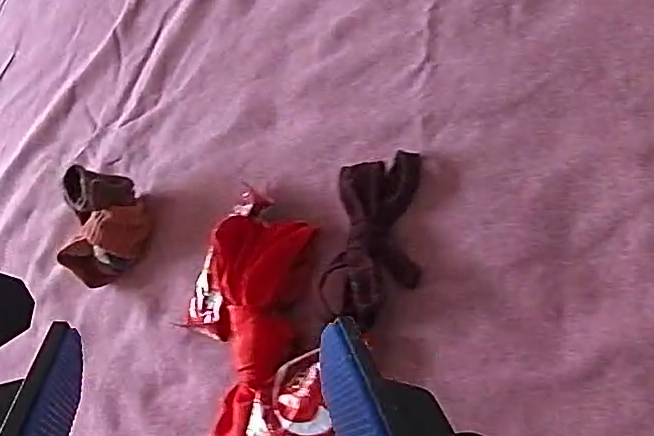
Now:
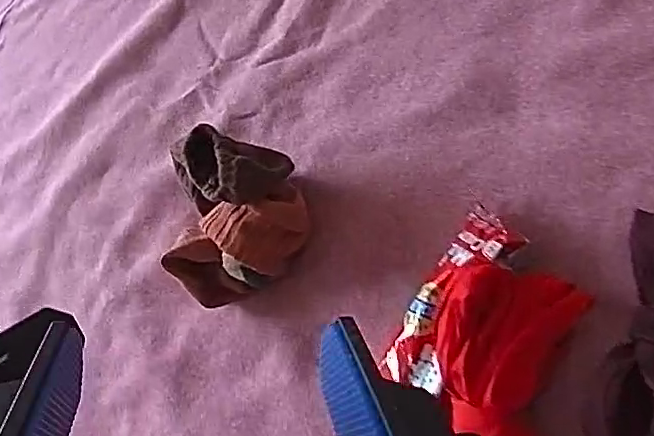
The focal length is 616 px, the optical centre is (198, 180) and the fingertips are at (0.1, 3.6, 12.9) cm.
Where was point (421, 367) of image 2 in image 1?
[212, 294]
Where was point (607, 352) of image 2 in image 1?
[330, 263]
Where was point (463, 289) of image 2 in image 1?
[222, 235]
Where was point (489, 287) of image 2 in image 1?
[239, 231]
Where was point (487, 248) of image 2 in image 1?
[242, 208]
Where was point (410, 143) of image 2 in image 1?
[210, 158]
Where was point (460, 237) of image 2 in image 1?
[232, 207]
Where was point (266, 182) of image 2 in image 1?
[113, 194]
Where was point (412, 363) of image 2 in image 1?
[208, 293]
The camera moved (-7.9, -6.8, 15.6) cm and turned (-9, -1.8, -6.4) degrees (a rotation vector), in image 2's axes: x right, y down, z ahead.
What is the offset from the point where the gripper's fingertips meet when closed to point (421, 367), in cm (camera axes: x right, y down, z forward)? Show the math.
Match in image 1: (212, 294)
Lens distortion: too large to triangulate
Depth by eye ≈ 24.4 cm
Right of the camera ≈ 9.6 cm
Down from the camera ≈ 8.1 cm
Offset = (right, down, depth) - fingertips = (9.6, 8.1, 24.4) - (0.1, 3.6, 12.9) = (9.5, 4.5, 11.5) cm
Between the fingers? no
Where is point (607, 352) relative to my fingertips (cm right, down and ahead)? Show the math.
Match in image 1: (330, 263)
Lens distortion: too large to triangulate
Depth by eye ≈ 20.1 cm
Right of the camera ≈ 16.5 cm
Down from the camera ≈ 6.9 cm
Offset = (right, down, depth) - fingertips = (16.5, 6.9, 20.1) - (0.1, 3.6, 12.9) = (16.4, 3.3, 7.2) cm
Between the fingers? no
